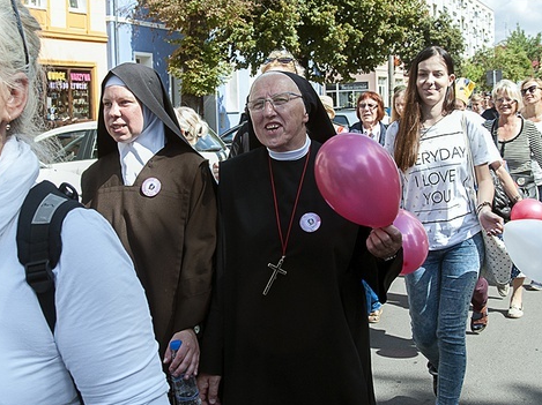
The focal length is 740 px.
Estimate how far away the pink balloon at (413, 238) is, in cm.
342.4
